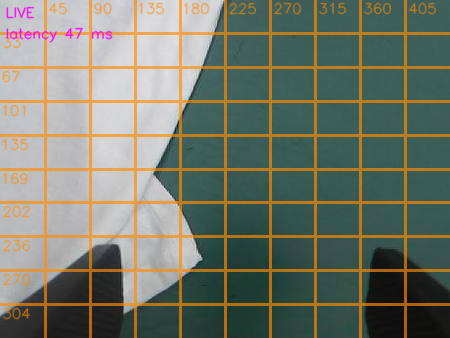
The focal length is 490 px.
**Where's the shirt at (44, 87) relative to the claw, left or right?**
Left, as far as I can tell.

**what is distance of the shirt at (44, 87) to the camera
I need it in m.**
It's 0.325 m away.

